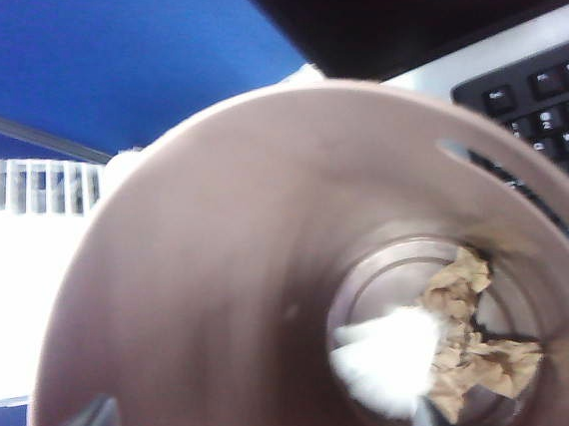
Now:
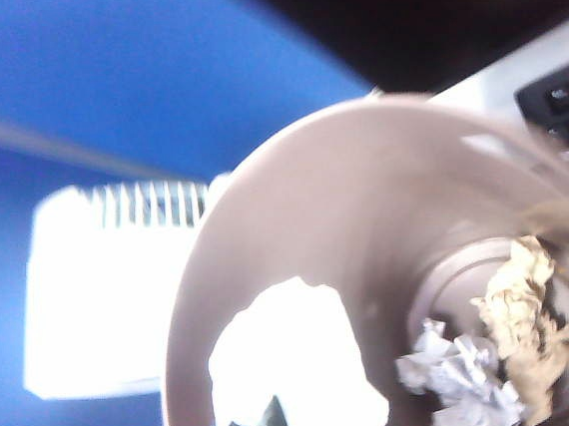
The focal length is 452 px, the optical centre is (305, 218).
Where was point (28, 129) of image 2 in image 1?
out of view
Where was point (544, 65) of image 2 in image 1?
[483, 64]
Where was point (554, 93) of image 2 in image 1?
[492, 94]
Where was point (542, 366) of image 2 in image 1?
[460, 372]
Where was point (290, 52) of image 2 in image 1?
[220, 15]
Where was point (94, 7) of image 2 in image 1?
out of view
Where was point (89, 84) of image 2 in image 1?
out of view
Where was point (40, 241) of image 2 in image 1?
out of view
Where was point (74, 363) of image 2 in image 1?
out of view
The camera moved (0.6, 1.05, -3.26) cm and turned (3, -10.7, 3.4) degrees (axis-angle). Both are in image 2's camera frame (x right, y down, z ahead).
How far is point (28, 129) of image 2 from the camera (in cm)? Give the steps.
Match in image 1: out of view, so can't triangulate
Depth ≈ 44.6 cm
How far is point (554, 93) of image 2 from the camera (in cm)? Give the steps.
Match in image 1: (492, 94)
Lens distortion: small
Without the rotation = (492, 94) rotated by (-3, 10.7, -3.4) degrees = (589, 94)
Disparity in x = 589 − 554 = 35 px
Pixels from centre = 589 − 305 = 284 px
Depth = (focal length × move right − pixels from centre × move ahead) ÷ disparity = (452 × 0.6 − 284 × (-3.26)) ÷ 35 = (271.2 − (-925.84)) ÷ 35 = 1197.04 ÷ 35 = 34.2 cm
